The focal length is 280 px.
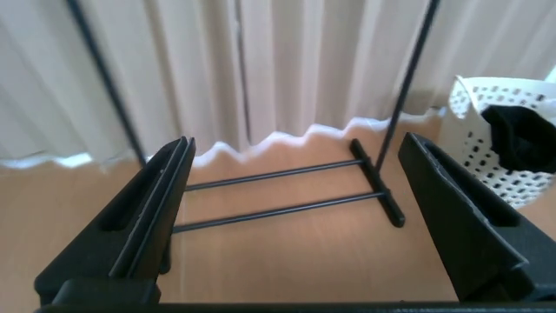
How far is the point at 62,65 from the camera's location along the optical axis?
866 millimetres

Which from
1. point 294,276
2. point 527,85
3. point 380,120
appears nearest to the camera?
point 294,276

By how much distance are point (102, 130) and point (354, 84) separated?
970 millimetres

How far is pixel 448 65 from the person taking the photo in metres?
1.134

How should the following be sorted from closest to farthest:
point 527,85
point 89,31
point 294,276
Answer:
point 89,31 < point 294,276 < point 527,85

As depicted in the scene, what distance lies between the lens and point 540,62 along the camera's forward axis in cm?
121.7

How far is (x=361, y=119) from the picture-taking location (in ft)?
4.221

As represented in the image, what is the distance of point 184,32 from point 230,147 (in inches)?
18.82

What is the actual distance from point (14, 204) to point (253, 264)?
912 millimetres

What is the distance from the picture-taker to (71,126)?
1.024 m

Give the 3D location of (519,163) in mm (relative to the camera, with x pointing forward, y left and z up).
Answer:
(659, -567, -16)

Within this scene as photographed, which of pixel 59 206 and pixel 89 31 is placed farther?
pixel 59 206

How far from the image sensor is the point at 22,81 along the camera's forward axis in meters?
0.887

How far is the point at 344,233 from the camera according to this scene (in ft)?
2.951

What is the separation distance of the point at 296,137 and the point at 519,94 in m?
0.797

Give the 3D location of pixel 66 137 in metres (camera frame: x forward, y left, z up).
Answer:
(1.062, 0.785, 0.069)

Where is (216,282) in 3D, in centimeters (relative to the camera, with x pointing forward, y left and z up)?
(79.7, 16.5, -35.3)

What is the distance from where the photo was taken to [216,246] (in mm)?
878

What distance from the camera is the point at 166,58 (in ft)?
2.833

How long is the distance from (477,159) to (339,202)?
1.403 feet

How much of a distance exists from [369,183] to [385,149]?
0.519 feet

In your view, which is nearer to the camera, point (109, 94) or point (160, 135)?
point (109, 94)

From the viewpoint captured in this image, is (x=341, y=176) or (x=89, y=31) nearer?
(x=89, y=31)
